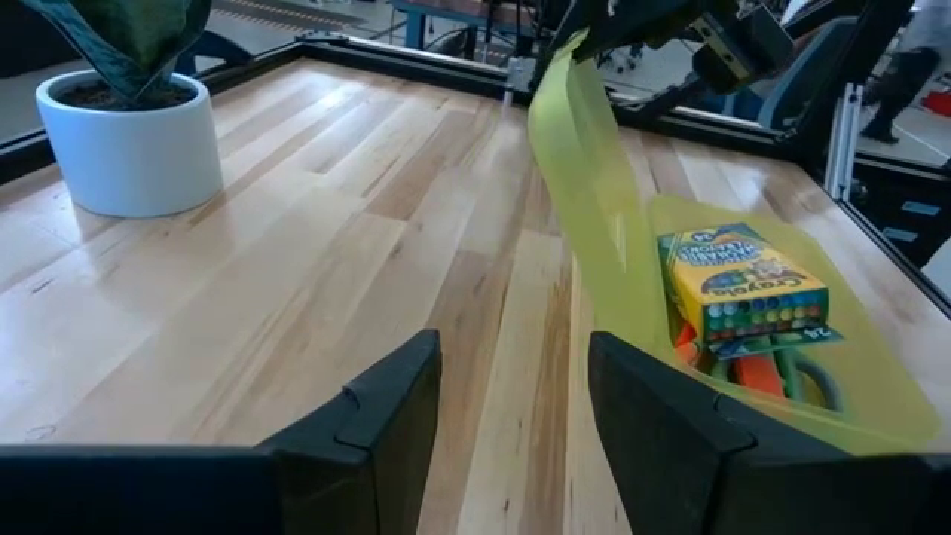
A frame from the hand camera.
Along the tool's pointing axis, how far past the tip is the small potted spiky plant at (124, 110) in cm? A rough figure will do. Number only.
23

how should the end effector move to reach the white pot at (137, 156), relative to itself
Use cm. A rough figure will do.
left 23 / up 2 / forward 21

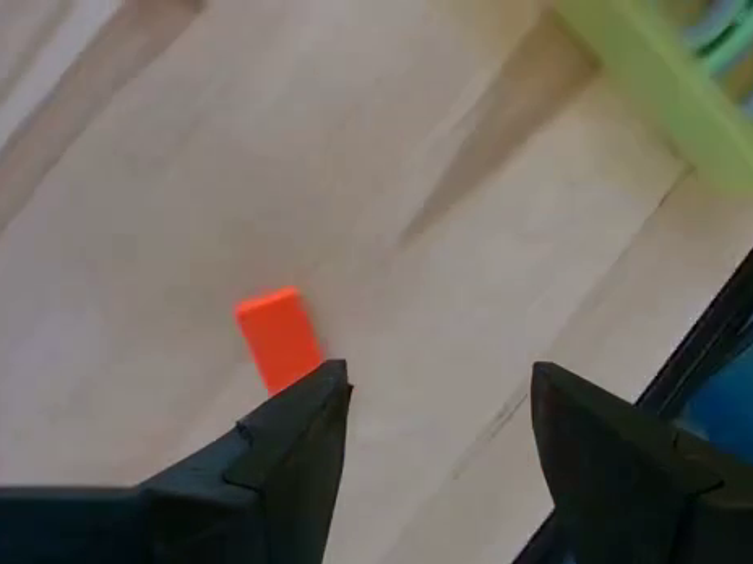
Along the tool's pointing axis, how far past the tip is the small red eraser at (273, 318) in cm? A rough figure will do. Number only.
5

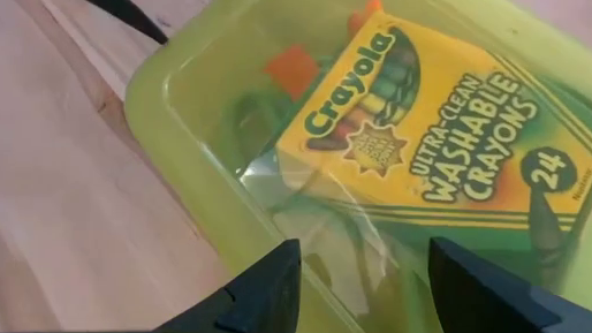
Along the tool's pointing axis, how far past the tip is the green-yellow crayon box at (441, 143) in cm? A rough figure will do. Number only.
6

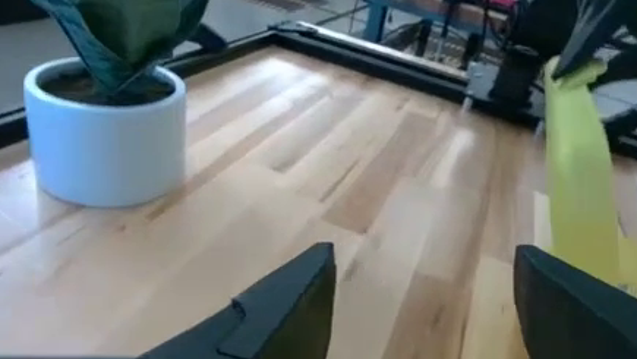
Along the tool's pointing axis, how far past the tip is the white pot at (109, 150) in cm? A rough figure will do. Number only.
19

